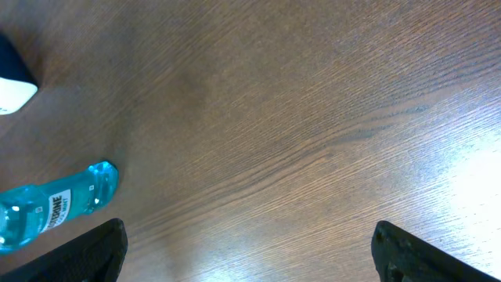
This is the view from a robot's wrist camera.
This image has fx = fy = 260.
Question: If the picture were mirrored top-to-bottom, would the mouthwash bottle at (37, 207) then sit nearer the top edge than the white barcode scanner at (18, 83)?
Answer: Yes.

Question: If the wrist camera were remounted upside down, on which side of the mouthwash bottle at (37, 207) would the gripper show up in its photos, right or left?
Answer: Left.

